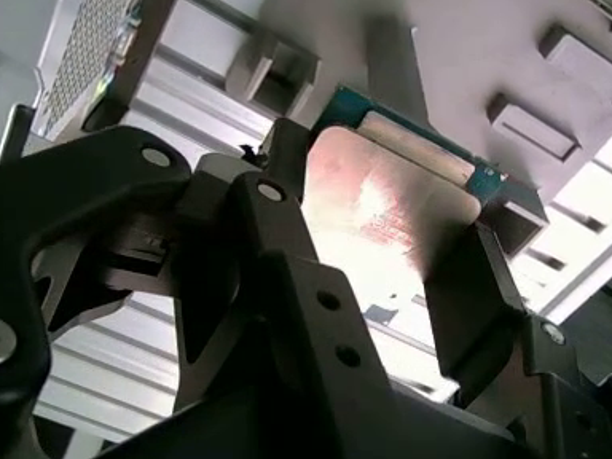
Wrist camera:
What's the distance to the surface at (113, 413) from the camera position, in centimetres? 57.6
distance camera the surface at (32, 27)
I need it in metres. 0.194
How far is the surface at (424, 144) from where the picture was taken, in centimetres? 13.5
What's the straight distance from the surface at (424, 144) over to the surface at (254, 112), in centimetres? 26.7
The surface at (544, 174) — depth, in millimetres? 398
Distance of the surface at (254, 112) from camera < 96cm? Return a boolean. true
